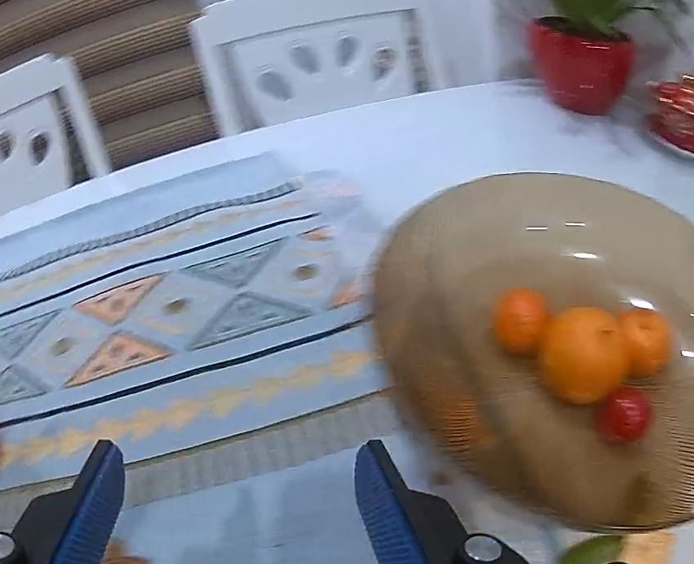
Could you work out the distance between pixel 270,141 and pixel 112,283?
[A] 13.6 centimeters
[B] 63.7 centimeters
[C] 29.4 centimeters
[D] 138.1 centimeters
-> [C] 29.4 centimeters
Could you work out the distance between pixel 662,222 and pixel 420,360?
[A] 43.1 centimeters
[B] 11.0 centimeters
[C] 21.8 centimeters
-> [C] 21.8 centimeters
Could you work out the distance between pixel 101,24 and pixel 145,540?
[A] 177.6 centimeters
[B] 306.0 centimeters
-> [A] 177.6 centimeters
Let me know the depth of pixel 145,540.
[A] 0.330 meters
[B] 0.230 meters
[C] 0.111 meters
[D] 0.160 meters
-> [B] 0.230 meters
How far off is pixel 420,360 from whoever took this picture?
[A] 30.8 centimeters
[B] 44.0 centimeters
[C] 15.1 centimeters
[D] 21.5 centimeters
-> [A] 30.8 centimeters
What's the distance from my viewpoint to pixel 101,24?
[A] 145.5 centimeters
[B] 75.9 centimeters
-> [A] 145.5 centimeters
